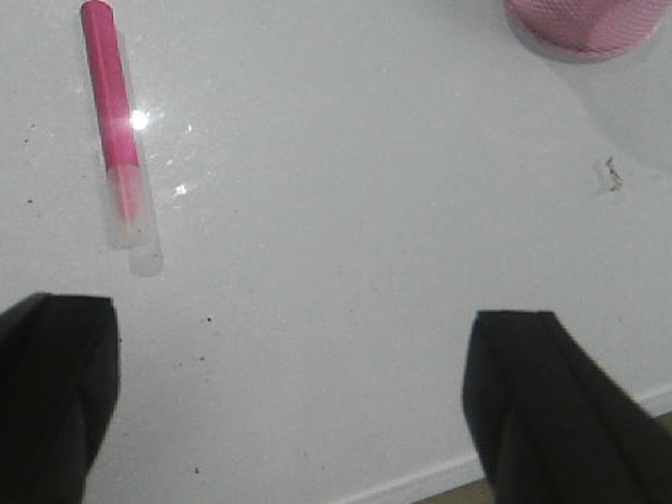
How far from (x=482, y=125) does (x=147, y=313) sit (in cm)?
17.9

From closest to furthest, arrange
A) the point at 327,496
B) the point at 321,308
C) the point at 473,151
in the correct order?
the point at 327,496 < the point at 321,308 < the point at 473,151

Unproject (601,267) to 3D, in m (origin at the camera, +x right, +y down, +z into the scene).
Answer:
(0.117, 0.006, 0.326)

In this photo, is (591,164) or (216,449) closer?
(216,449)

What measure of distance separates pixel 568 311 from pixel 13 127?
0.884 feet

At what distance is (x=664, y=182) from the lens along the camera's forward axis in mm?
340

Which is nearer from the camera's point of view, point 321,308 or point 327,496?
point 327,496

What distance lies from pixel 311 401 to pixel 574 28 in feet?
0.70

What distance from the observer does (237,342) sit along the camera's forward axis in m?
0.31

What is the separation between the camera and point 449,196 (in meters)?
0.33

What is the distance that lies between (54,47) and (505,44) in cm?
22.8

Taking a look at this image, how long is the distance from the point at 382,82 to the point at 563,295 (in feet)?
0.43

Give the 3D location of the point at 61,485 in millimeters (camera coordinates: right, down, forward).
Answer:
(-34, 29, 91)

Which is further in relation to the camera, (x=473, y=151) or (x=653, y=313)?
(x=473, y=151)

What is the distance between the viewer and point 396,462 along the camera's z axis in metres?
0.30

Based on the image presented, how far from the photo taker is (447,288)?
32.0 cm

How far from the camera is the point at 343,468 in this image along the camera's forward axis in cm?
29.5

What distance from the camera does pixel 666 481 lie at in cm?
8.2

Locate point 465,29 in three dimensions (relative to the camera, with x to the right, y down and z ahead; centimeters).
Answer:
(6.6, -11.3, 36.2)

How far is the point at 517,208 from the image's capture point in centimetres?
33.3

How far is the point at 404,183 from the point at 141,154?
125 mm

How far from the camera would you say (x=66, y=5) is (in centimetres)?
35.8

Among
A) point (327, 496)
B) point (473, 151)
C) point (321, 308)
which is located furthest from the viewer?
point (473, 151)
